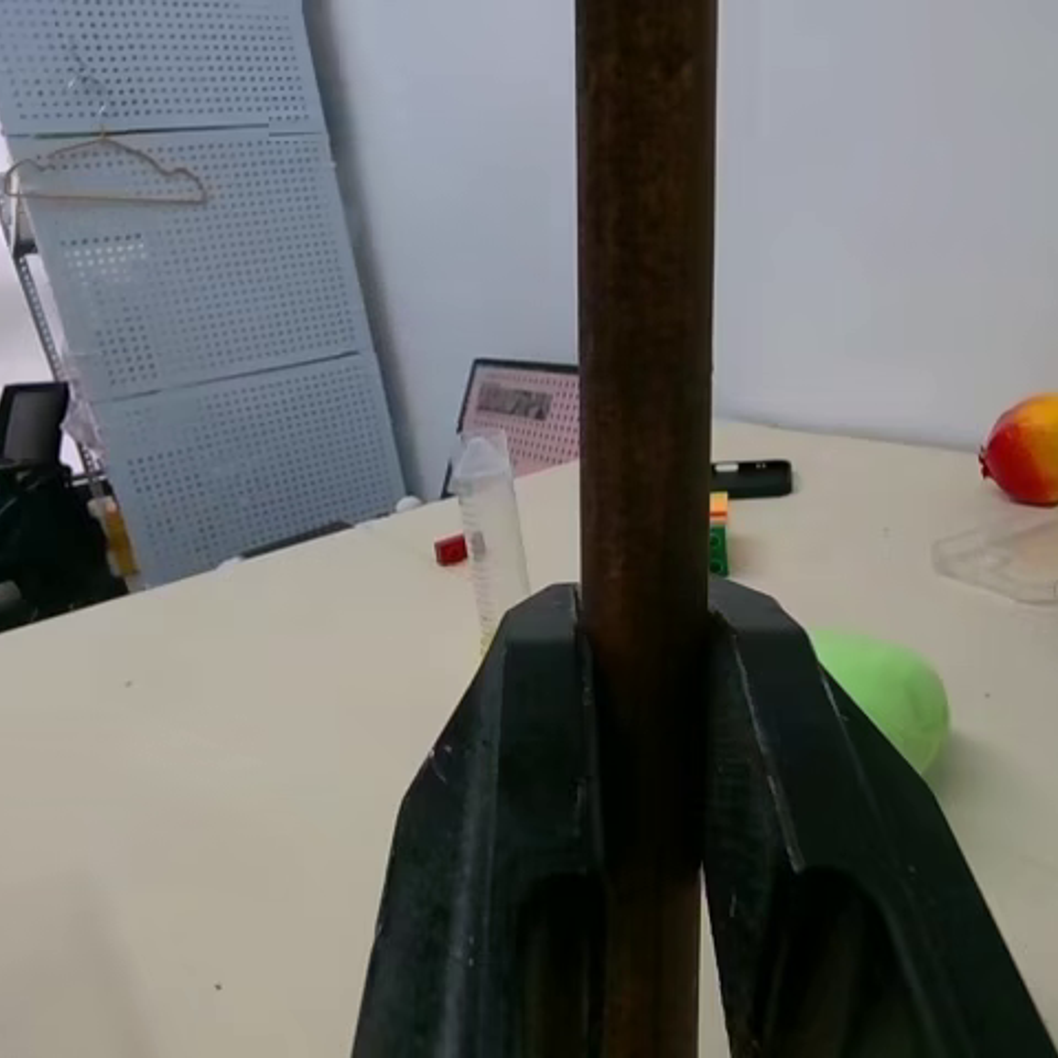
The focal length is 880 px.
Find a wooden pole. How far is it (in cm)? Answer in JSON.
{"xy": [644, 331], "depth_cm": 7.5}
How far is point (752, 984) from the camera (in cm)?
6.4
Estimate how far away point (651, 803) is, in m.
0.081
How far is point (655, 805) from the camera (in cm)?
8.1
